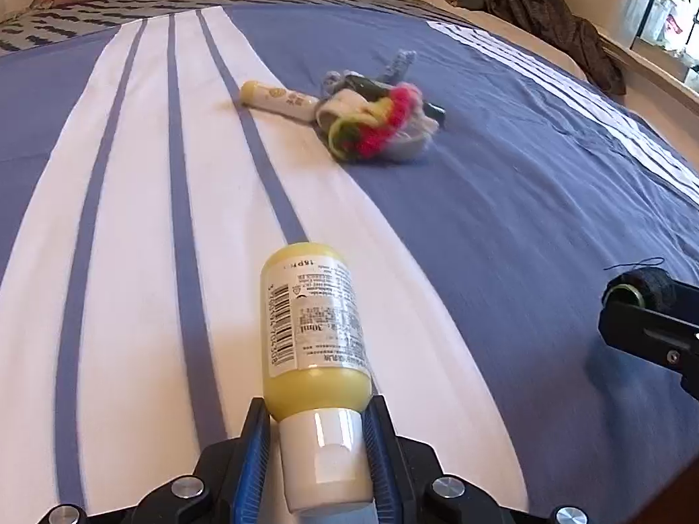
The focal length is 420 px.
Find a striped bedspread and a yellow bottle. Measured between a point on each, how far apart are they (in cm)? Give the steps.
Striped bedspread: pixel (21, 271), depth ≈ 16.9 cm
Yellow bottle: pixel (316, 375), depth ≈ 10.6 cm
Gap in the image plane ≈ 15.3 cm
Depth gap = 16.9 - 10.6 = 6.3 cm
Total distance = sqrt(gap in the image plane^2 + depth gap^2) = sqrt(15.3^2 + 6.3^2) = 16.5 cm
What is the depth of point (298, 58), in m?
0.406
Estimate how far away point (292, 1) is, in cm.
76.7
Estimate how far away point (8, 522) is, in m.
0.098
